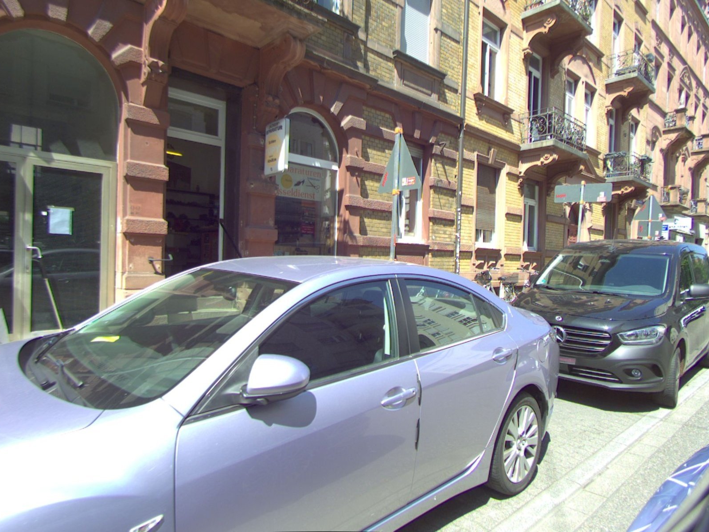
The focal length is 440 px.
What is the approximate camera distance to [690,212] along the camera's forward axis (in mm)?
25737

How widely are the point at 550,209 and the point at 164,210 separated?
1136 cm

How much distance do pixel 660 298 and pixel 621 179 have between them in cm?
1369

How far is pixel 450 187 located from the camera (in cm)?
1023

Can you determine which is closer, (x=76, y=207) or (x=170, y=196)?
(x=76, y=207)

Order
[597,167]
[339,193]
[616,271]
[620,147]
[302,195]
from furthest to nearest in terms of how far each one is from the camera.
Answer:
[620,147], [597,167], [302,195], [339,193], [616,271]

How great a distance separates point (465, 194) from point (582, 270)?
179 inches

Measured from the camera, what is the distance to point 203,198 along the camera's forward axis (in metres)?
6.93

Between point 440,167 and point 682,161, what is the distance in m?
21.6

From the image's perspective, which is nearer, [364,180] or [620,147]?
[364,180]

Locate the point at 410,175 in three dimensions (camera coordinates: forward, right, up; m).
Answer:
(9.84, 1.22, 1.93)

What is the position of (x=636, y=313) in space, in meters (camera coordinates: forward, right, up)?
(4.40, 2.70, -0.44)

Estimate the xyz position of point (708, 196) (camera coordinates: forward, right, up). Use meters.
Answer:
(25.68, 19.62, 3.74)

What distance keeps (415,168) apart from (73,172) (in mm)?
6696

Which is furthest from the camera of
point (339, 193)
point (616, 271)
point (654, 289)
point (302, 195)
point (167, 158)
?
point (167, 158)

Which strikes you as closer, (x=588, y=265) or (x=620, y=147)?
(x=588, y=265)

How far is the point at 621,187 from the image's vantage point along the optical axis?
16432 mm

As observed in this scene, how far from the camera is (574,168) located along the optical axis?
13015 mm

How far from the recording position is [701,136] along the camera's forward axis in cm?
2657

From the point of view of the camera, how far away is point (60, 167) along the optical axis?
5147 millimetres

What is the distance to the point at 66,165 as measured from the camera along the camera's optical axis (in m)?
5.20

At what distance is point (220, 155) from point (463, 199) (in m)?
6.19

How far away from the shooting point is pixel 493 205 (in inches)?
466
